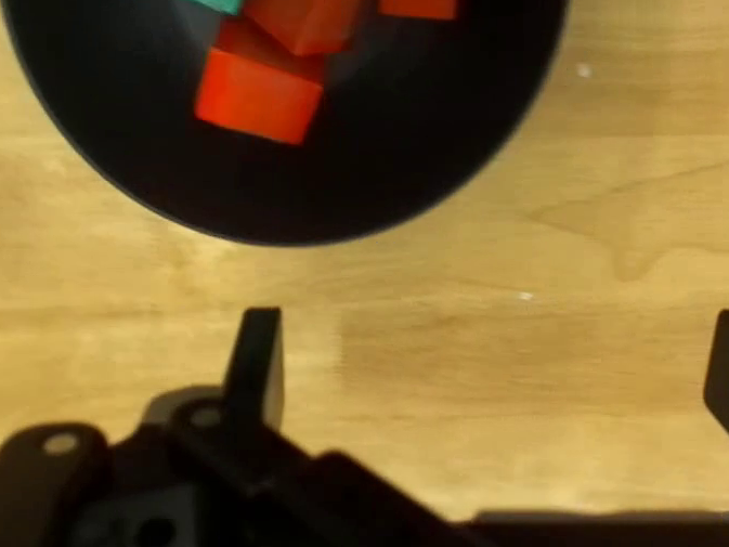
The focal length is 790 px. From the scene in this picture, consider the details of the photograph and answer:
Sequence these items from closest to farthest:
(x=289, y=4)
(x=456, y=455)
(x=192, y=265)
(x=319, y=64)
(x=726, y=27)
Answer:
(x=289, y=4) → (x=319, y=64) → (x=726, y=27) → (x=192, y=265) → (x=456, y=455)

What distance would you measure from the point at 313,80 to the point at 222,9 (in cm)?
3.9

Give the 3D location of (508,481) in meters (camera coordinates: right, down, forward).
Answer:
(0.078, 0.113, 0.430)

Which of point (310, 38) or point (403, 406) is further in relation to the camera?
point (403, 406)

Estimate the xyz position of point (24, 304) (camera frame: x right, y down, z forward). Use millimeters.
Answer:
(-154, 14, 359)

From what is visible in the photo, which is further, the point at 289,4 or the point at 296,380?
the point at 296,380

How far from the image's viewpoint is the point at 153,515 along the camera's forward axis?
4.38 inches

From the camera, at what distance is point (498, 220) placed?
0.35 metres

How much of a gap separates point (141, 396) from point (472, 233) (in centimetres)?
17.9

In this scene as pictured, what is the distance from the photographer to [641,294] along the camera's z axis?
376 mm

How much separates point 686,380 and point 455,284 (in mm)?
135

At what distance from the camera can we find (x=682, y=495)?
17.46 inches

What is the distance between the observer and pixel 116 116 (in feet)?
0.91

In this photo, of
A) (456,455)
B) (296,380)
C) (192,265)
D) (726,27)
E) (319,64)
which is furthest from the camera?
(456,455)

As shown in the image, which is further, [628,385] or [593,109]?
[628,385]

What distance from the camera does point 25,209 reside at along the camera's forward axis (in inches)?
13.25

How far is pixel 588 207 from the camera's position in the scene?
1.154ft

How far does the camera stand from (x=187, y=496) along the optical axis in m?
0.11

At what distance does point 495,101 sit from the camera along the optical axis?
0.27 m

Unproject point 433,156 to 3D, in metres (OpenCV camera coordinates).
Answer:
(0.025, -0.042, 0.286)

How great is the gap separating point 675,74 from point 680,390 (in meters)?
0.17

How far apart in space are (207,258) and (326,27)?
0.409 ft

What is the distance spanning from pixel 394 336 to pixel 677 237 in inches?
5.40
